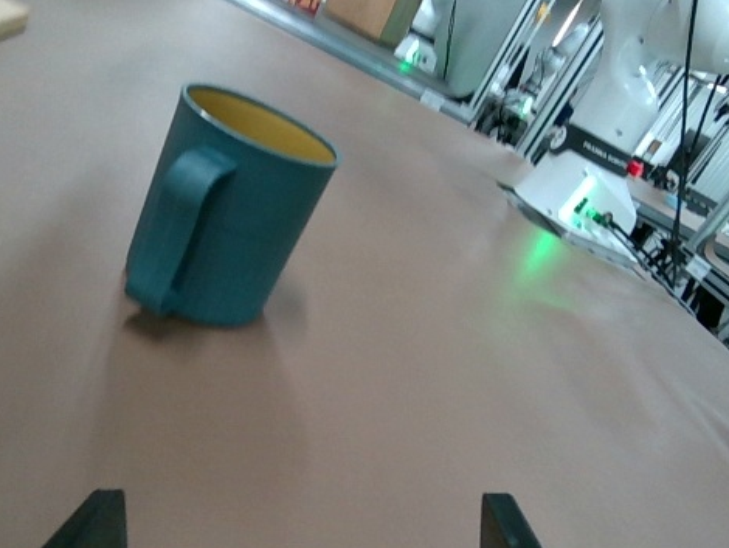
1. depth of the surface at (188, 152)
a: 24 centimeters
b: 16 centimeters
a
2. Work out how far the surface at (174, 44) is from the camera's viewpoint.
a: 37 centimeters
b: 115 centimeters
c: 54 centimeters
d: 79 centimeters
d
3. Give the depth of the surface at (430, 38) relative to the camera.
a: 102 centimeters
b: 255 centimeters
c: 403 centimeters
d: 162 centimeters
b
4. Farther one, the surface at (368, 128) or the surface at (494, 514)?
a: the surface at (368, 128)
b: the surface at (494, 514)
a
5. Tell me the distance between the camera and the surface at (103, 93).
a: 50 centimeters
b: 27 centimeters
a
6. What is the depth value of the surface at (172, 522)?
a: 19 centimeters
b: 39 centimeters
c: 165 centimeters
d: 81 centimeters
a
